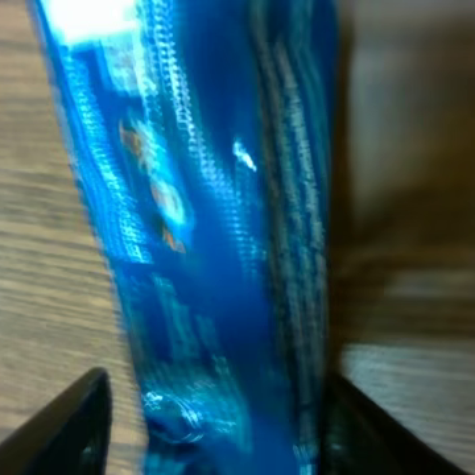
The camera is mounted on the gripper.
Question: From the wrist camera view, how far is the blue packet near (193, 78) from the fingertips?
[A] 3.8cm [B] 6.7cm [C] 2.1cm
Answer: B

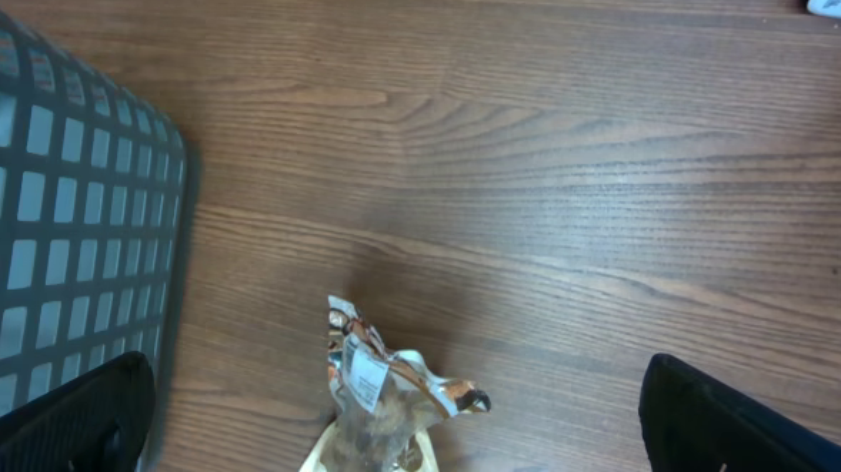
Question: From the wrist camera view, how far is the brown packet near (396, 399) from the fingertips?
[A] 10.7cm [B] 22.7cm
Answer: B

